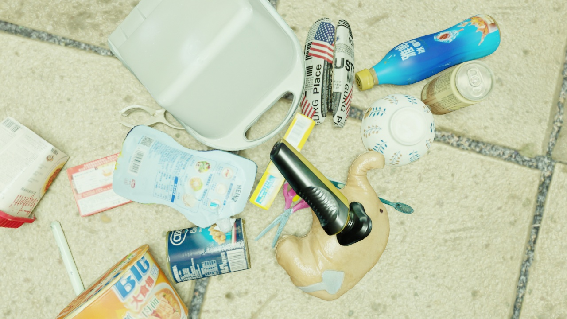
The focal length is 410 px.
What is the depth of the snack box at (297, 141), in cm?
59.0
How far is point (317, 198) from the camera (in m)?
0.500
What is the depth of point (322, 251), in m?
0.555
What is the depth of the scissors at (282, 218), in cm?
61.1
